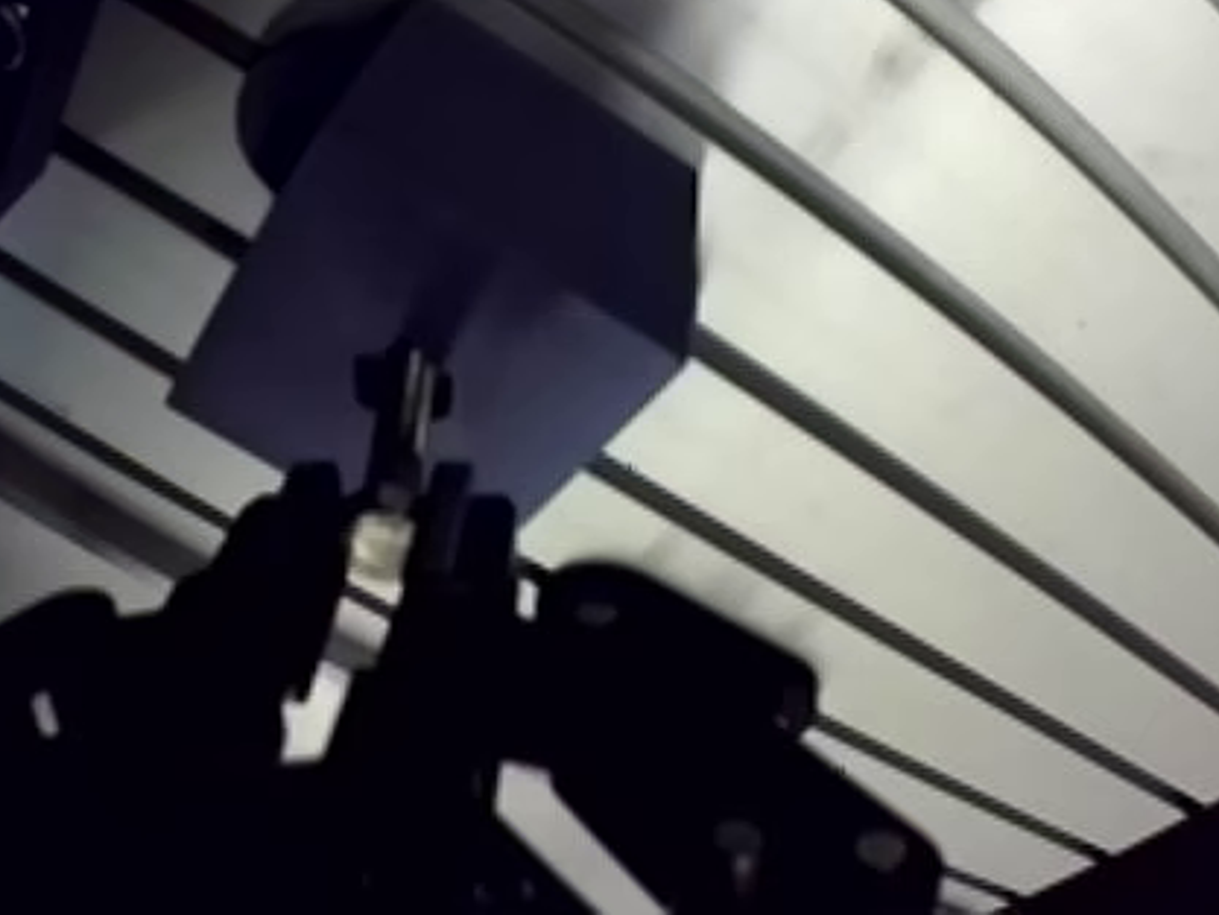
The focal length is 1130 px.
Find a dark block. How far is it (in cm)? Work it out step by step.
Pixel: (483, 217)
Edges: (273, 213), (694, 314)
Apparent size = √((694 - 273)² + (314 - 213)²) = 433 px
Actual size ≈ 7.7 cm
Distance from the camera = focal length × actual size / apparent size = 1130 × 7.7 / 433 = 20.1 cm
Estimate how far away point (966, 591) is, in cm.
32.3
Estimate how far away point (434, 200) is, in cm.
18.0
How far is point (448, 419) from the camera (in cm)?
20.6
